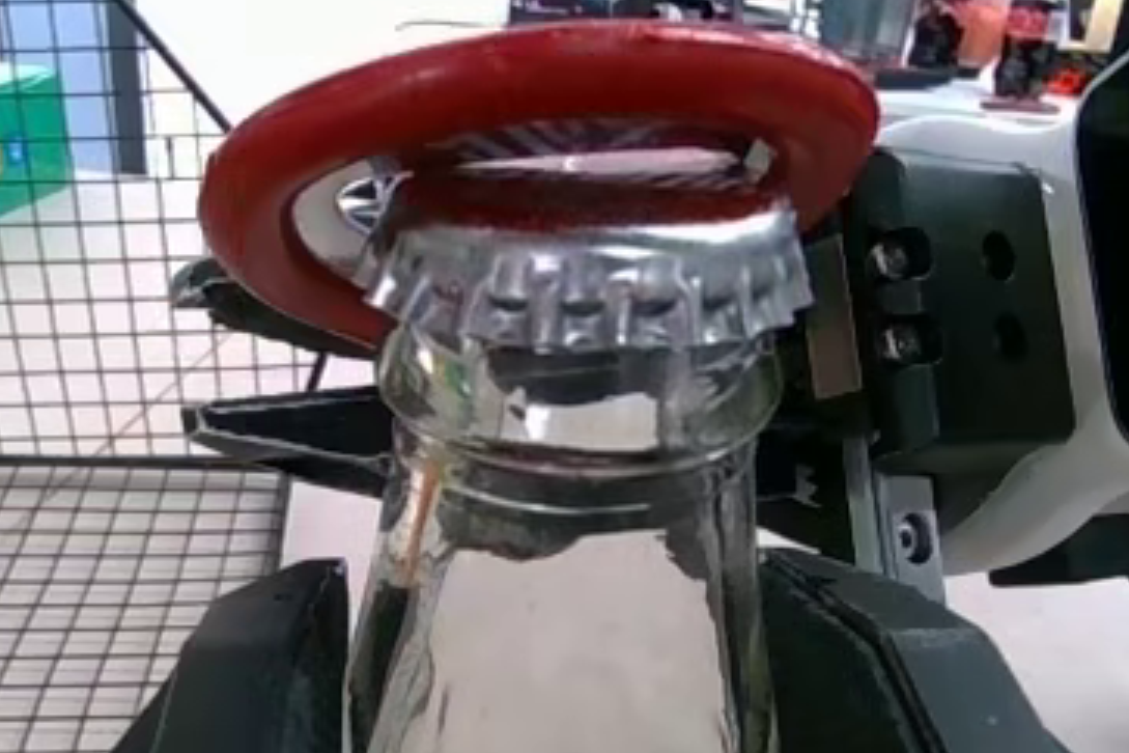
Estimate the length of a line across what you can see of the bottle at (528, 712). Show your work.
Real size ≈ 3.4 cm
Edge pixels: (351, 710), (771, 717)
Size in the image = √((771 − 351)² + (717 − 710)²) = 420 px
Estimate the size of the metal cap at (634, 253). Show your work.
Real size ≈ 3.0 cm
Edge pixels: (358, 269), (799, 245)
Size in the image = √((799 − 358)² + (269 − 245)²) = 442 px
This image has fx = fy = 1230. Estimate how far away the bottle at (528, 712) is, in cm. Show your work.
Distance from the camera = focal length × real size / size in the image = 1230 × 3.4 / 420 = 10.0 cm
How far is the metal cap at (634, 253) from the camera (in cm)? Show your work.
Distance from the camera = focal length × real size / size in the image = 1230 × 3.0 / 442 = 8.3 cm
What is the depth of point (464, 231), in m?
0.078
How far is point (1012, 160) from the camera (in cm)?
14.6
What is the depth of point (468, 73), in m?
0.064
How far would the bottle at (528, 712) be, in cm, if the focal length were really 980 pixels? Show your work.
Distance from the camera = focal length × real size / size in the image = 980 × 3.4 / 420 = 7.9 cm
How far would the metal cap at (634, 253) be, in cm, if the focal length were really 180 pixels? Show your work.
Distance from the camera = focal length × real size / size in the image = 180 × 3.0 / 442 = 1.2 cm
